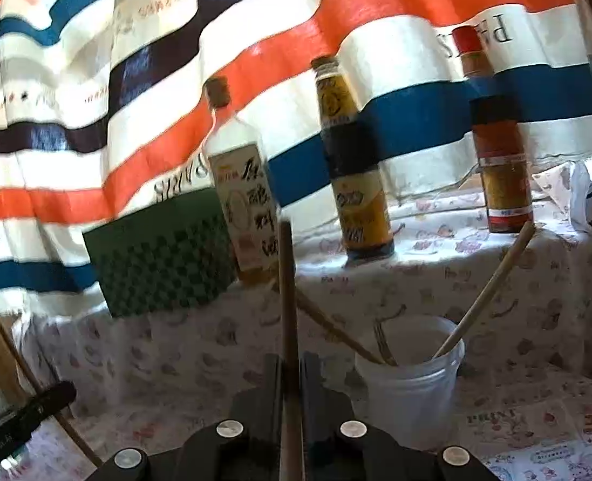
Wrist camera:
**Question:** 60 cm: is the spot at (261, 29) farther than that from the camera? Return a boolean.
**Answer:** False

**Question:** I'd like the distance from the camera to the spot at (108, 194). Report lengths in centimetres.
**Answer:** Around 47.3 cm.

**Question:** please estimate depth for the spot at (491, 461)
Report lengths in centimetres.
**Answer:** Around 19.9 cm.

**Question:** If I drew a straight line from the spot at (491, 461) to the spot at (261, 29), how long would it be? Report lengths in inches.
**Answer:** Around 20.5 in.

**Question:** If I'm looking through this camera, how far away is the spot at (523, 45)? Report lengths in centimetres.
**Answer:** Around 25.6 cm.

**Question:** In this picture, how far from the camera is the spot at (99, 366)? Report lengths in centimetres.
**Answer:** Around 47.7 cm.

